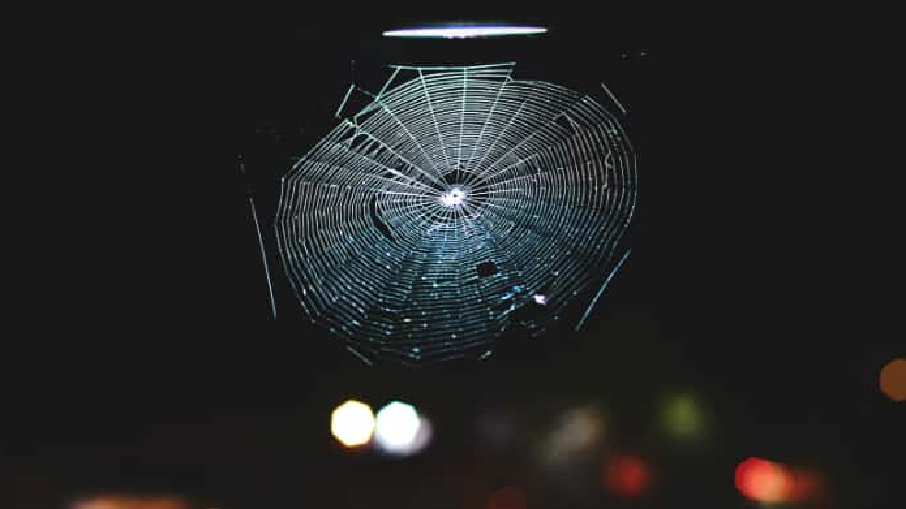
Q1. i need the depth for the bright light fixture near column 464, row 31
Give it in millimetres.
A1. around 539 mm

Q2. i need the depth for the surface at column 206, row 212
Give it in millimetres.
A2. around 616 mm

Q3. i need the depth for the surface at column 857, row 90
Give it in millimetres.
A3. around 637 mm

Q4. i need the depth for the surface at column 548, row 242
Give it in millimetres.
A4. around 721 mm

Q5. i need the depth for the surface at column 557, row 123
Give it in millimetres.
A5. around 645 mm

